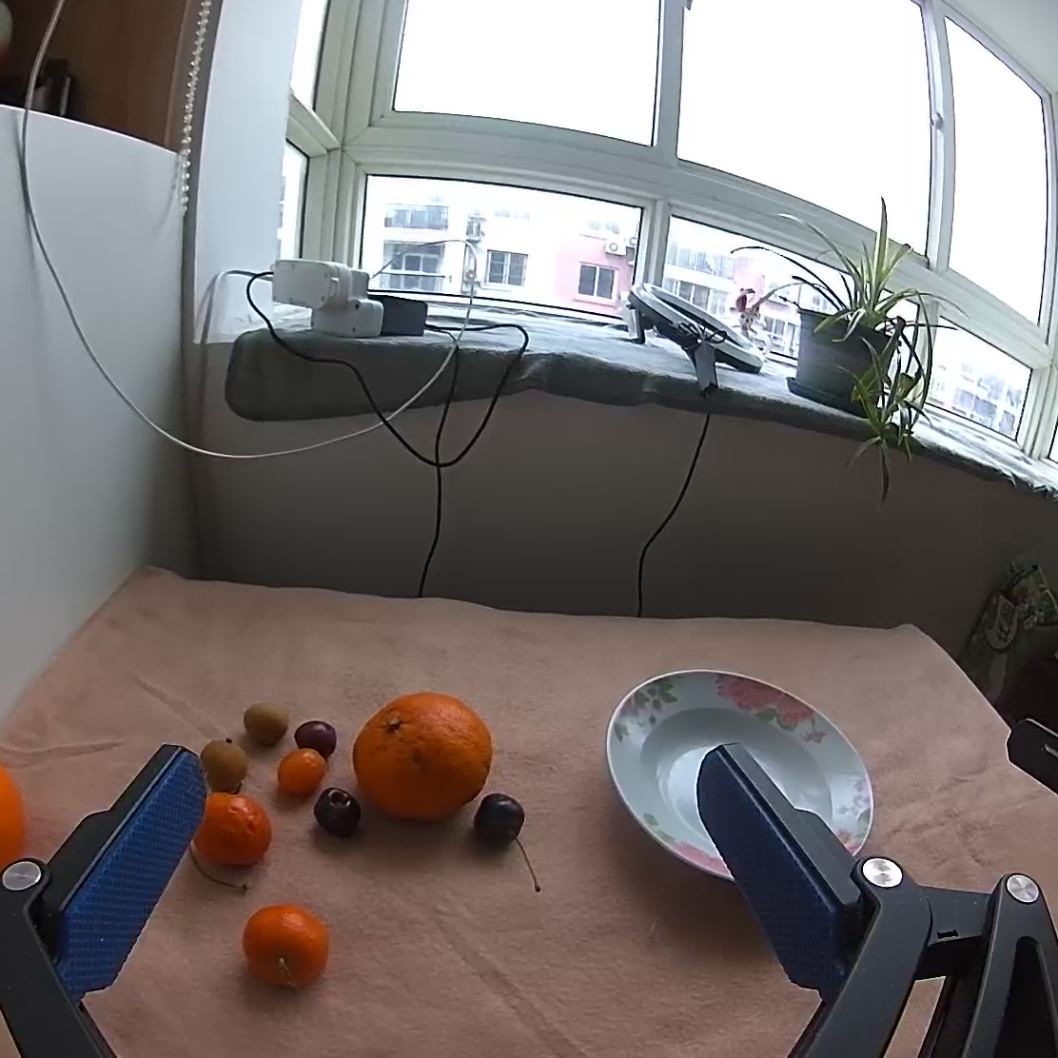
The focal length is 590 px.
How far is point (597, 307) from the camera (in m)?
1.237
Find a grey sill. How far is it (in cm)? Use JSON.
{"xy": [583, 361], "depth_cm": 53.1}
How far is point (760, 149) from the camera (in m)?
0.998
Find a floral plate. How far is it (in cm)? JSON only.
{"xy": [662, 730], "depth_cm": 34.8}
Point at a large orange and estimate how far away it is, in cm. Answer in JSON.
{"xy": [424, 752], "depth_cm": 27.8}
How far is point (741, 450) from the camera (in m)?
0.562
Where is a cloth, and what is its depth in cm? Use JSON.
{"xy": [588, 1030], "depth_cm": 18.9}
